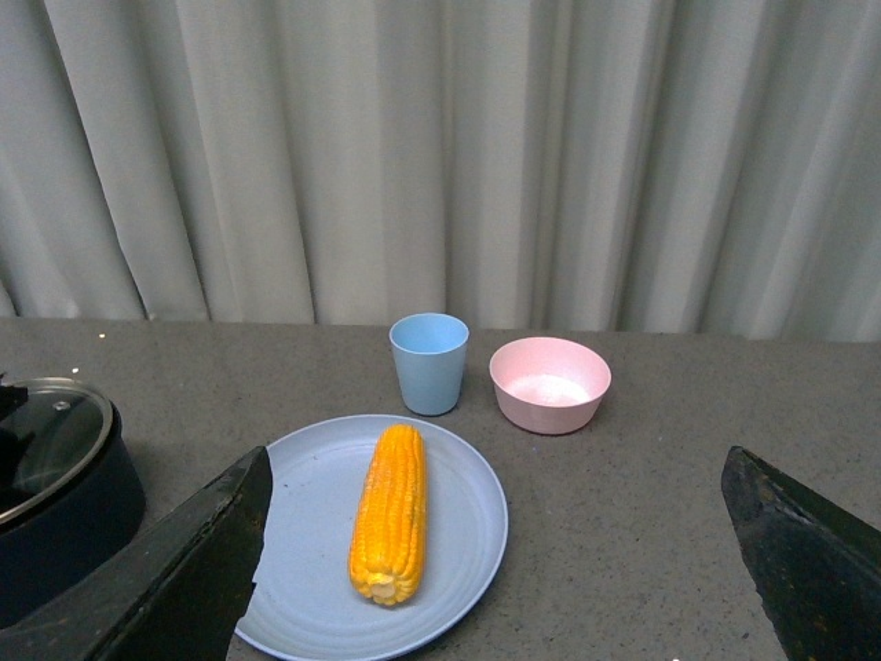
Give the horizontal offset in the image from the fingertips to the corn located at (387, 551). I need it in centimeters. Answer in JSON. Positive means left.
=> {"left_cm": 4.4}
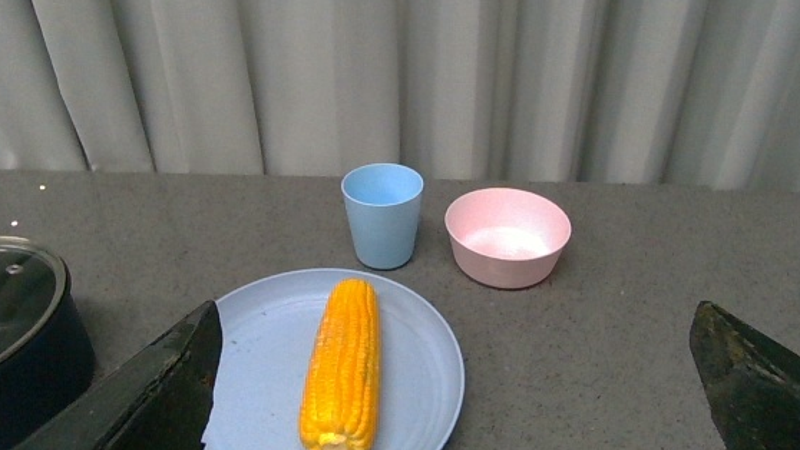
Give the horizontal offset in the image from the fingertips to the corn located at (337, 417). I need it in centimeters. Answer in JSON. Use signs: + is left.
=> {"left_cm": 4.6}
